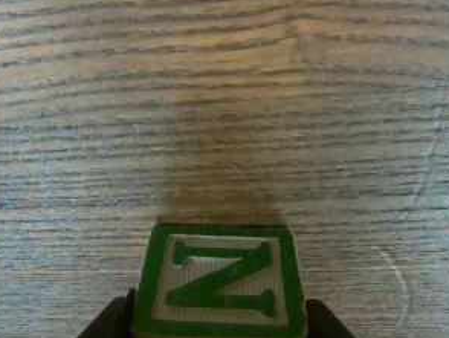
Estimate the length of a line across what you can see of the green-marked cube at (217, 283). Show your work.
Physical size ≈ 2.9 cm
Edge pixels: (140, 282), (302, 286)
Apparent size = √((302 − 140)² + (286 − 282)²) = 162 px
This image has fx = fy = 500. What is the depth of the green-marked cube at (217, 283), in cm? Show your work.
Depth = focal length × physical size / apparent size = 500 × 2.9 / 162 = 9.0 cm
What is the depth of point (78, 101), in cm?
9.4
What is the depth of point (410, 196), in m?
0.101
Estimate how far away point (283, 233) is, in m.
0.102
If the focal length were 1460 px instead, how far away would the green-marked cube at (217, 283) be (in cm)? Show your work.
Depth = focal length × physical size / apparent size = 1460 × 2.9 / 162 = 26.1 cm
